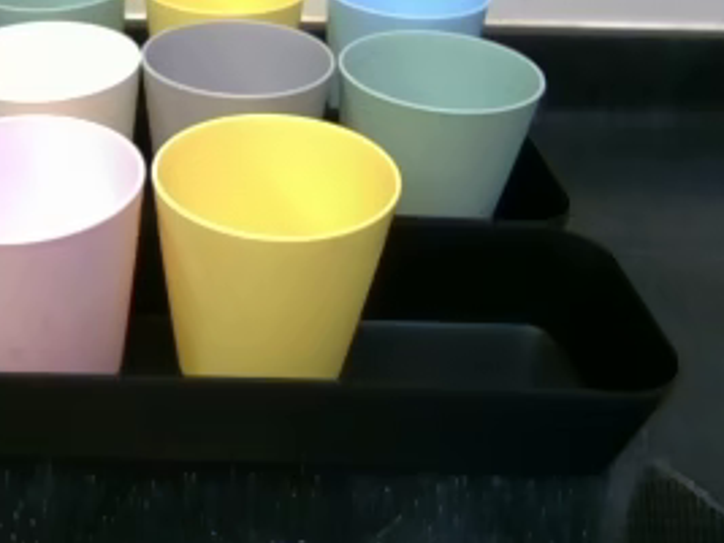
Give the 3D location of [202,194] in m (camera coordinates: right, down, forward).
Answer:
(-0.056, -0.027, 0.304)

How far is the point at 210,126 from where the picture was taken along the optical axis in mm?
294

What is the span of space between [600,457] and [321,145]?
136mm

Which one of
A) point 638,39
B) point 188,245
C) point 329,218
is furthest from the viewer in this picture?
point 638,39

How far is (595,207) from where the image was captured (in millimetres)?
471

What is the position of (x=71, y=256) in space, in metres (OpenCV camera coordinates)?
(-0.083, -0.004, 0.241)

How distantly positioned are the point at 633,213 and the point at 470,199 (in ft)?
0.43

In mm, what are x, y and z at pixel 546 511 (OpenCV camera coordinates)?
(56, 76, 303)

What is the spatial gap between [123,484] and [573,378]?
0.570 ft

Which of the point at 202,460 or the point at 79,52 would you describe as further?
the point at 79,52

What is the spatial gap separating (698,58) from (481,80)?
0.739ft

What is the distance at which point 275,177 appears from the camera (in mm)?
317

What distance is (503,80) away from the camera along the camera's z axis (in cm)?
39.7

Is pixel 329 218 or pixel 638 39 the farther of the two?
pixel 638 39

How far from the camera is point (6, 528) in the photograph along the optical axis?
25.8 cm

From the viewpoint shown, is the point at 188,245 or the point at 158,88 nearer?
the point at 188,245

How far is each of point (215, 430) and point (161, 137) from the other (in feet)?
0.44

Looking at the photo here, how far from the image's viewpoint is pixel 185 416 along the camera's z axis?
0.27m

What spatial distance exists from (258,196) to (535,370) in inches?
4.90

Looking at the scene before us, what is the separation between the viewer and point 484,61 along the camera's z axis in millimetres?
403

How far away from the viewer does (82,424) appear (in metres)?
0.27

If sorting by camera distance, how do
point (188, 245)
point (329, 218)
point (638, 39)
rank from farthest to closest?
point (638, 39), point (329, 218), point (188, 245)

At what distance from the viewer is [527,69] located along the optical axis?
0.39 metres
